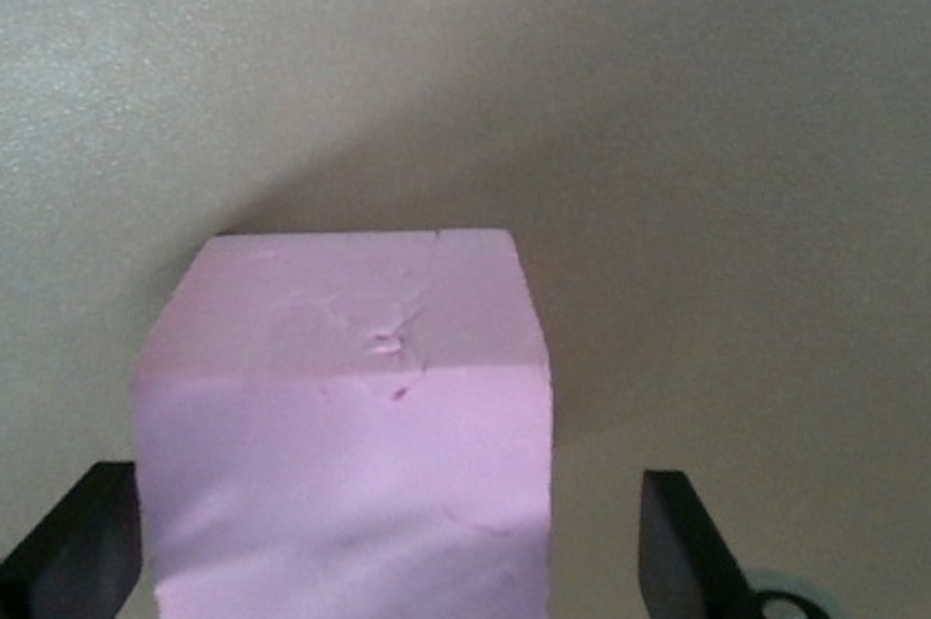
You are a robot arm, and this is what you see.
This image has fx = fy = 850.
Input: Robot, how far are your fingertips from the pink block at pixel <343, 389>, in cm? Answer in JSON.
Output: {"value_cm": 5.0}
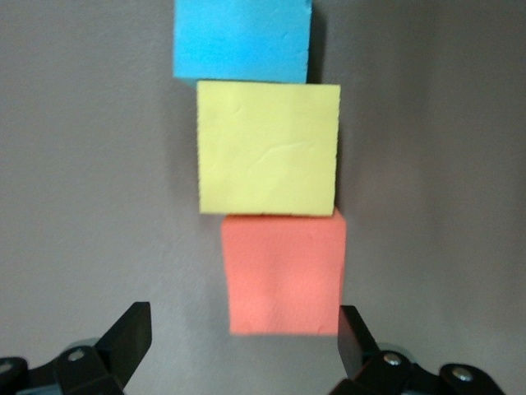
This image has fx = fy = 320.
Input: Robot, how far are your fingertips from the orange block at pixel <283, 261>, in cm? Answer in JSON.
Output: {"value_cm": 3.8}
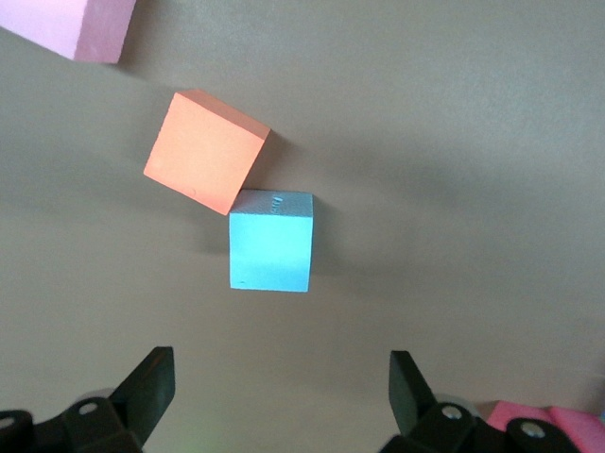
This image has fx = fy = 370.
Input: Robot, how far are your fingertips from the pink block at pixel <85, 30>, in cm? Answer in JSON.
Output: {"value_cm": 22.3}
